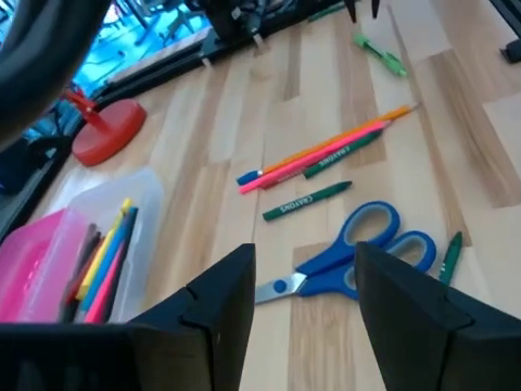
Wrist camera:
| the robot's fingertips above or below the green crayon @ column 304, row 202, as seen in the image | below |
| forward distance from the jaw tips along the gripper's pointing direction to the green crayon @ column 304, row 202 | 0.208 meters |
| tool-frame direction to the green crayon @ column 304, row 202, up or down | down |
